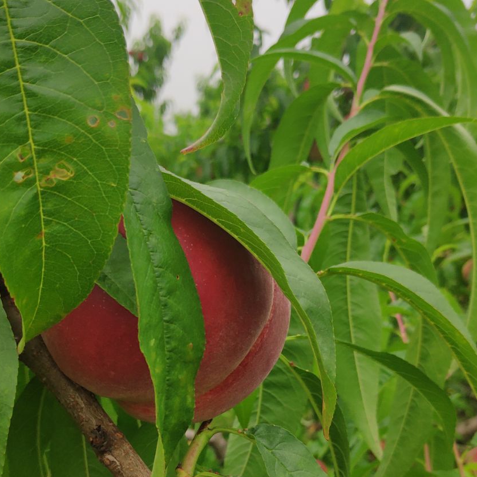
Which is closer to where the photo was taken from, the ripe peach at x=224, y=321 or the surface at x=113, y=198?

Going with the surface at x=113, y=198.

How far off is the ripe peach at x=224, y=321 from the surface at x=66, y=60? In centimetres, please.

About 10.0 cm apart.

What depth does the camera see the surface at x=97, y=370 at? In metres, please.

The camera is 0.252 m from the surface at x=97, y=370.

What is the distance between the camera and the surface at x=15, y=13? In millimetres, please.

Estimated at 176 mm.

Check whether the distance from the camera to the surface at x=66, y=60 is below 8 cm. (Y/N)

N

